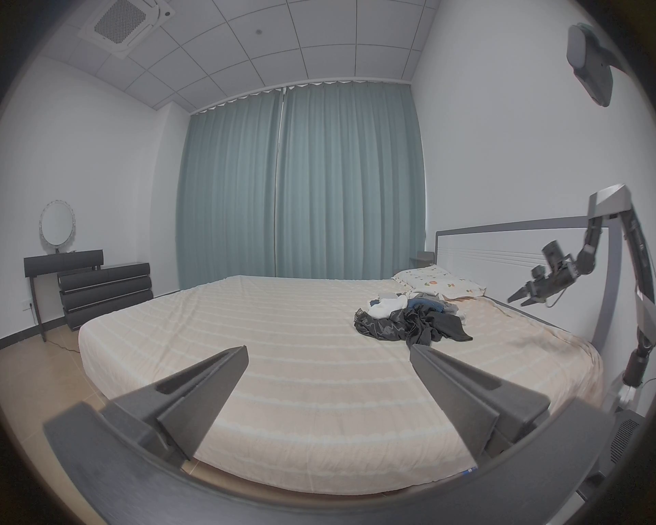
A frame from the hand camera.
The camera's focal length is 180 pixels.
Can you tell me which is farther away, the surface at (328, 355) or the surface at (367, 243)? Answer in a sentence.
Comparing the surface at (328, 355) with the surface at (367, 243), the object at greater depth is the surface at (367, 243).

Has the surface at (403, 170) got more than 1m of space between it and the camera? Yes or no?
Yes.

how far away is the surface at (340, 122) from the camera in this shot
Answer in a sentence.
Along the camera's viewing axis, the surface at (340, 122) is 1.76m out.

